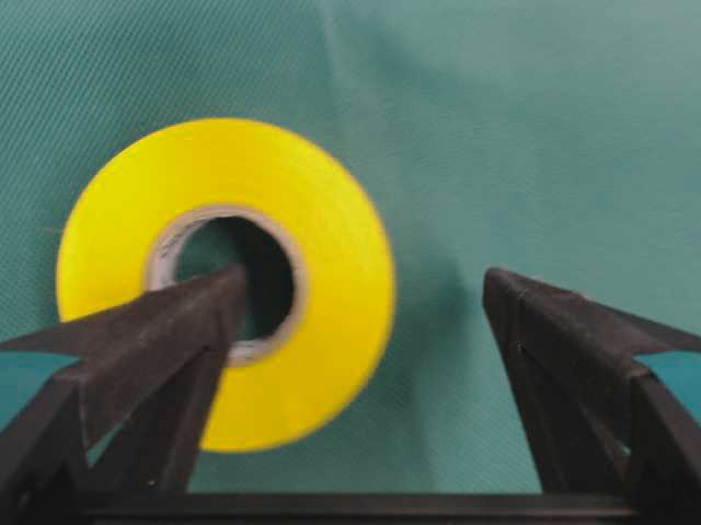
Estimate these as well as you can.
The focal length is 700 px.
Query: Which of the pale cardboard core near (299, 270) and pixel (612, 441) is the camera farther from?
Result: pale cardboard core near (299, 270)
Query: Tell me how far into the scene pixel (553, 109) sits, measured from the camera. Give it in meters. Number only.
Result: 0.170
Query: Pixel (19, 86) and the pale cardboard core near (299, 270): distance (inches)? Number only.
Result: 3.3
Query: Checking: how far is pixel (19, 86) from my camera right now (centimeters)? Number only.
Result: 17.0
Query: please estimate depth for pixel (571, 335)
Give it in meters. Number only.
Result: 0.112
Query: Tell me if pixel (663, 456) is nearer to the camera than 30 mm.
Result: no
